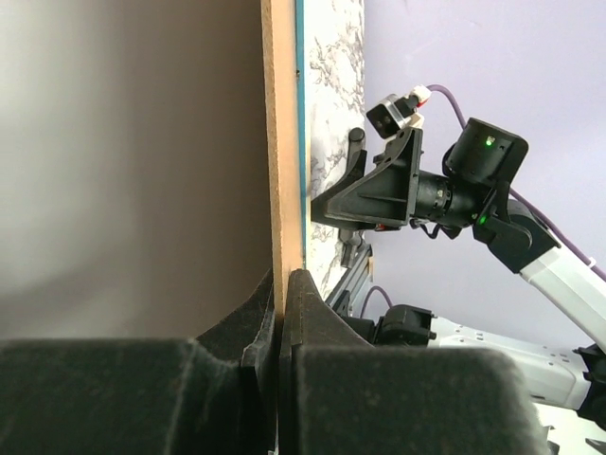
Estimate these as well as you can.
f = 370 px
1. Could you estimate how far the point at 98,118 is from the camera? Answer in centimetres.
about 17.8 cm
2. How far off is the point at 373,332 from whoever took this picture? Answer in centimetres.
about 55.1 cm
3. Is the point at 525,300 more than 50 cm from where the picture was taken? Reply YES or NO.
YES
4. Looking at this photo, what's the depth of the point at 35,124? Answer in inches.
about 5.9 in
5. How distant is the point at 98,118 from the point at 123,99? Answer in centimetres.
about 2.0 cm
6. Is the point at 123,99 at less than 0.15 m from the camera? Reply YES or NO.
NO
